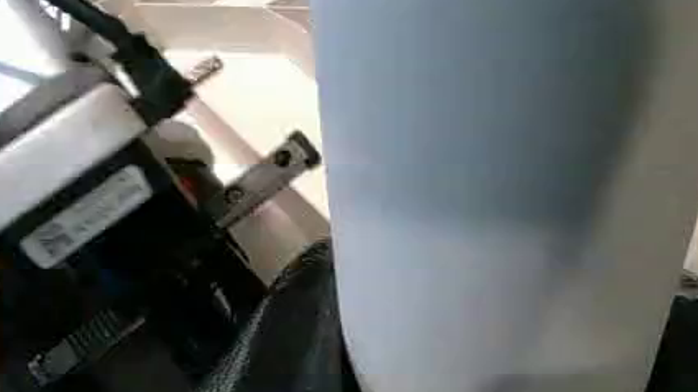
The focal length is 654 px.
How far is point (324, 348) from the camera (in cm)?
7.2
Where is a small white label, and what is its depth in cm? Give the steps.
Position in the image: (79, 219)
Endpoints: (30, 259), (145, 177)
Apparent span = sqrt((145 - 30)^2 + (259 - 177)^2) = 141 px
True span ≈ 3.5 cm
Depth = focal length * true span / apparent span = 654 * 3.5 / 141 = 16.2 cm
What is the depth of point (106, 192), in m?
0.170
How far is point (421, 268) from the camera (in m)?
0.061
